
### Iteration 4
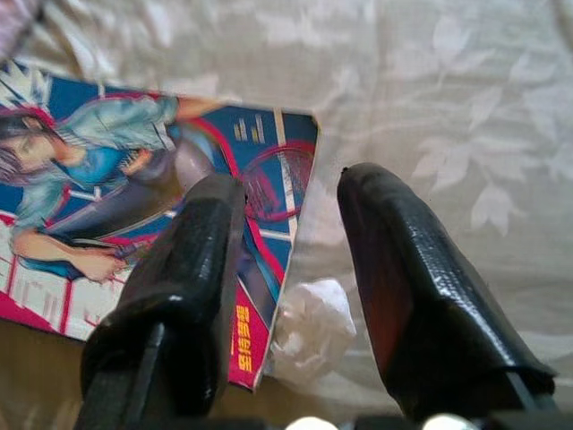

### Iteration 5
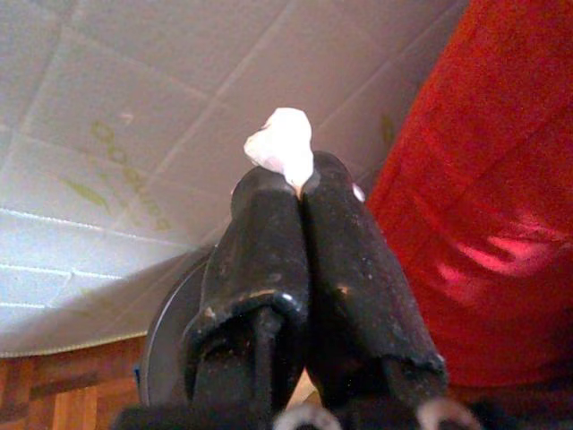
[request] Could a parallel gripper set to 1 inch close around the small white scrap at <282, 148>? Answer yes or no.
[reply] Yes.
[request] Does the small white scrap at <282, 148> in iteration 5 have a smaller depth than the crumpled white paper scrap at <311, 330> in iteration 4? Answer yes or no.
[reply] Yes.
